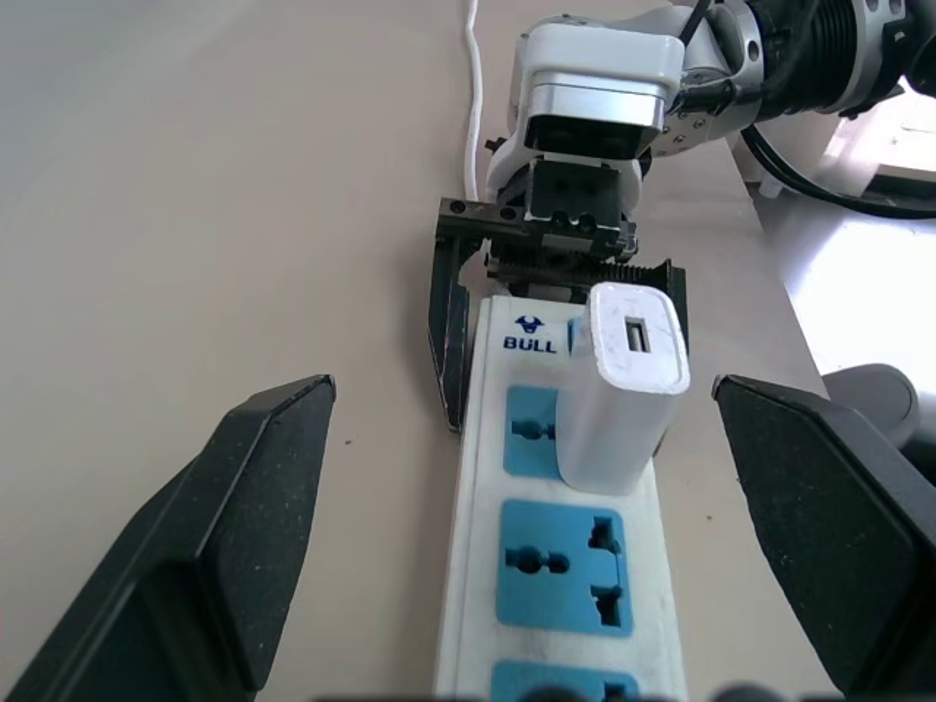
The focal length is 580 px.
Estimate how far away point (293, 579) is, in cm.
8.1
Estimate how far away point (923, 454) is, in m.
0.37
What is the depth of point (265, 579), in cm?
7.2
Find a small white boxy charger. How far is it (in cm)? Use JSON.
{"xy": [625, 383], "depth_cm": 12.9}
